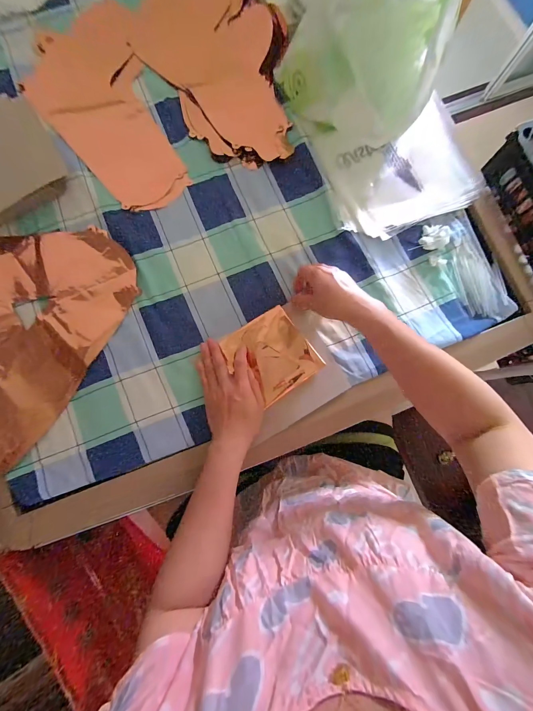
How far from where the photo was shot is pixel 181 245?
0.461m

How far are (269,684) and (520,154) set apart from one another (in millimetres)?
771

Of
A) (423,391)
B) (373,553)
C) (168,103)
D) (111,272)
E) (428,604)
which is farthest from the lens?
(168,103)

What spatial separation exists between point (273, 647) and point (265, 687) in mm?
25

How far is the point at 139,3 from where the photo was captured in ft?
1.782

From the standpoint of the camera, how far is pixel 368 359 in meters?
0.434

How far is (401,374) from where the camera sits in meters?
0.354

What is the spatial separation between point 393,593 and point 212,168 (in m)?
0.607

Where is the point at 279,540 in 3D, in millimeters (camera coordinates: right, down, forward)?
(17, 235, 354)

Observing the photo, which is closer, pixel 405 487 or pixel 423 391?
pixel 423 391

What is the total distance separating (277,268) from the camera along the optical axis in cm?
46.2

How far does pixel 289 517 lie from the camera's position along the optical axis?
0.389 metres

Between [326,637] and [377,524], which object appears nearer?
[326,637]

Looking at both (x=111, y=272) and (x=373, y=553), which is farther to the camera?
(x=111, y=272)

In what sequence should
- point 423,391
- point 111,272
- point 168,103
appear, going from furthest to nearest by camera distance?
1. point 168,103
2. point 111,272
3. point 423,391

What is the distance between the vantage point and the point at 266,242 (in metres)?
0.466

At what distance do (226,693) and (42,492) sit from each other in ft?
1.146

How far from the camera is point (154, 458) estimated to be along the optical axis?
0.410 meters

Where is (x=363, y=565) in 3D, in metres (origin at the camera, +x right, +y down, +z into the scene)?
(0.090, 0.195, 0.259)

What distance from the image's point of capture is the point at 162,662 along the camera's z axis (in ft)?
0.833

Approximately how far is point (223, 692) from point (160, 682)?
7.1 centimetres

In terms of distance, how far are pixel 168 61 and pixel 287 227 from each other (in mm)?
402

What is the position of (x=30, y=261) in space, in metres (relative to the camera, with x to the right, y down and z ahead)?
(-0.384, -0.153, 0.455)
